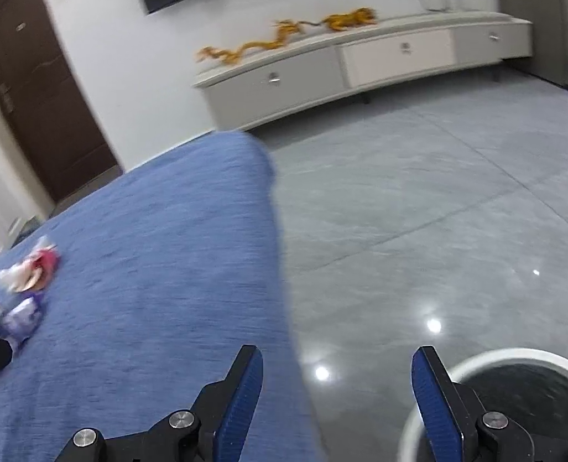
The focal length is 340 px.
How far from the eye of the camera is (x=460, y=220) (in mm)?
828

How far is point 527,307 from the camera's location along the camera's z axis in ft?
1.871

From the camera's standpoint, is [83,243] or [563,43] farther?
[563,43]

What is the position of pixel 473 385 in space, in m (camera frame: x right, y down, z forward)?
(0.210, 0.173, 0.311)

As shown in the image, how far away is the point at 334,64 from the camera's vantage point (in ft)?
4.617

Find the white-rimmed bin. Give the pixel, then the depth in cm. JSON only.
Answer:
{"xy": [522, 365], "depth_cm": 28.3}

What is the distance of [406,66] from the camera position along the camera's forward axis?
1.446 meters

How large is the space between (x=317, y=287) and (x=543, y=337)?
53.3 centimetres

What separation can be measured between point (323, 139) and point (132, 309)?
4.334 feet

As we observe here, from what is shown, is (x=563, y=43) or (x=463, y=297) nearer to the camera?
(x=463, y=297)

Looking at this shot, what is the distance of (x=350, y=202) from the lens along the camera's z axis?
103.6cm

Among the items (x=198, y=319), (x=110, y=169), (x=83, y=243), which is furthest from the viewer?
(x=110, y=169)

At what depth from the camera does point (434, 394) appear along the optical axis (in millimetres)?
79

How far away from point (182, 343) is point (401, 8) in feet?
6.409

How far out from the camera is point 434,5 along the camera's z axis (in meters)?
1.488

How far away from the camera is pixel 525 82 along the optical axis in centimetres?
146.2

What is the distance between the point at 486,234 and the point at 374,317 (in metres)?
0.375

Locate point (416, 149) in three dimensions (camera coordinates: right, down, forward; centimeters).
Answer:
(47.9, -31.2, 116.7)
